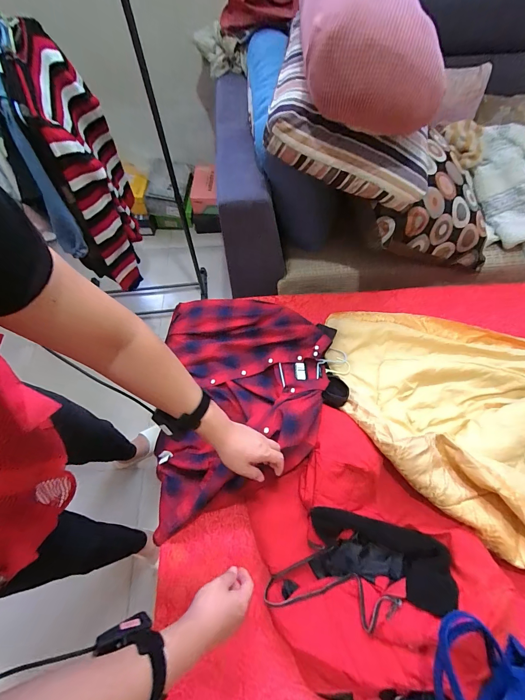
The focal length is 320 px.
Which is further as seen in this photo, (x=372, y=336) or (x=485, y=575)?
(x=372, y=336)

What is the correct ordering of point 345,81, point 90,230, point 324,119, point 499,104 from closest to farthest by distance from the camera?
point 345,81 → point 324,119 → point 90,230 → point 499,104

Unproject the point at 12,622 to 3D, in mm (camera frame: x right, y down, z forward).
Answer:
(-493, 536, 622)

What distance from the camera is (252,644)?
0.672 m

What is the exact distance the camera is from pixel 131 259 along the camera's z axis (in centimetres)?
107.4

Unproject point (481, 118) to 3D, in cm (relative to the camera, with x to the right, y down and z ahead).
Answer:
(102.7, -108.8, 148.1)

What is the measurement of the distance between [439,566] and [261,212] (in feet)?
3.301

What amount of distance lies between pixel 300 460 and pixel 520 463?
0.575 metres

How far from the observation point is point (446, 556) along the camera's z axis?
2.205ft

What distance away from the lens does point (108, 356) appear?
410 millimetres

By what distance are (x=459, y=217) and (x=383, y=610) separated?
1.159 metres

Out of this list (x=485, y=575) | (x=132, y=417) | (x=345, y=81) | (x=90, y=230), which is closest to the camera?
(x=485, y=575)

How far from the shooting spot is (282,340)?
94.0 centimetres

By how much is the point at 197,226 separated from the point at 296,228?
85.9 cm

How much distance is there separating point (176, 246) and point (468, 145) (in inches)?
58.32

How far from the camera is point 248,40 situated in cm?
116.7

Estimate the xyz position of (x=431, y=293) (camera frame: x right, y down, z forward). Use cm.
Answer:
(58.4, -19.5, 109.0)

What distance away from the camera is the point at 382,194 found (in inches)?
35.32

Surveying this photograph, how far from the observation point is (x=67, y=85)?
0.938 meters

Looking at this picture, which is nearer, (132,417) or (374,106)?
(374,106)

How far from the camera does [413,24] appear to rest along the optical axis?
0.653m

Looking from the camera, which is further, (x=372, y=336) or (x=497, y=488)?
(x=372, y=336)

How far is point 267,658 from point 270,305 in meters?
0.869
